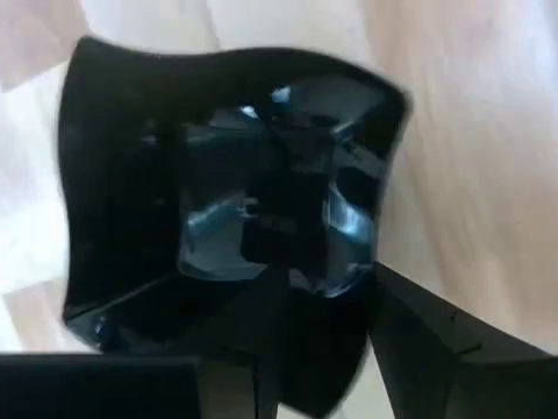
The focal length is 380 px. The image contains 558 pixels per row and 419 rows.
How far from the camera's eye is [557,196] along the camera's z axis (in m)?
0.10

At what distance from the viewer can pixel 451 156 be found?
111 millimetres

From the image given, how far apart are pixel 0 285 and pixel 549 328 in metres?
0.21

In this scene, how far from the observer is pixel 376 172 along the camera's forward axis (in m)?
0.11

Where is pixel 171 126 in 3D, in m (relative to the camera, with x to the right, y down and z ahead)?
(-0.035, -0.027, 0.125)

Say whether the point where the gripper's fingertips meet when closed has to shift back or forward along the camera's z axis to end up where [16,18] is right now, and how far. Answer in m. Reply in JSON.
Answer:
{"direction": "forward", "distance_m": 0.033}

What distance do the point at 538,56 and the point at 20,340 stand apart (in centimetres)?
22.6

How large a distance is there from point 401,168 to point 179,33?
84 mm

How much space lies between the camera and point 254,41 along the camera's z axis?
0.12 m

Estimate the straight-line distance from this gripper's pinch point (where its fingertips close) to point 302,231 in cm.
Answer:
1.6

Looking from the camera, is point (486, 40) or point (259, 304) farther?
point (486, 40)

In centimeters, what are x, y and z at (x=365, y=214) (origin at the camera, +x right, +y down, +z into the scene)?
(2.7, 0.2, 11.5)

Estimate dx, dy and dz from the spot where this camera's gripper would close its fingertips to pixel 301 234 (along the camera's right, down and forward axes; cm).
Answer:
(-0.7, -1.1, 0.8)

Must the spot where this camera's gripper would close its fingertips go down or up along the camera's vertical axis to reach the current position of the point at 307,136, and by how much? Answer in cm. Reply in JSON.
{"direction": "up", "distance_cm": 4.0}

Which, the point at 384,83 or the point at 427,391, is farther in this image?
the point at 384,83

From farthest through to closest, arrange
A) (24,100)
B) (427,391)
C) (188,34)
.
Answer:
1. (24,100)
2. (188,34)
3. (427,391)

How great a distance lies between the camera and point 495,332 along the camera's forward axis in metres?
0.07

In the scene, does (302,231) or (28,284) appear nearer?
(302,231)

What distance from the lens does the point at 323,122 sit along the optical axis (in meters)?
0.11

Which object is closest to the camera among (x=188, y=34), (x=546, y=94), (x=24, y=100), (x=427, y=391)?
(x=427, y=391)

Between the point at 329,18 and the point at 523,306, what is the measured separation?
10.5 cm

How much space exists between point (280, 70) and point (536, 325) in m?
0.11

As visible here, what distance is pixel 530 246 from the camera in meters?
0.11

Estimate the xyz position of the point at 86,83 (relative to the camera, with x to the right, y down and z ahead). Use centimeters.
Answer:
(-6.8, -4.5, 13.5)

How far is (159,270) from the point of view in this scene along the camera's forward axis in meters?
0.14

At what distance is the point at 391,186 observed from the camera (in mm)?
117

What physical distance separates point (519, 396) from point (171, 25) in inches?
5.21
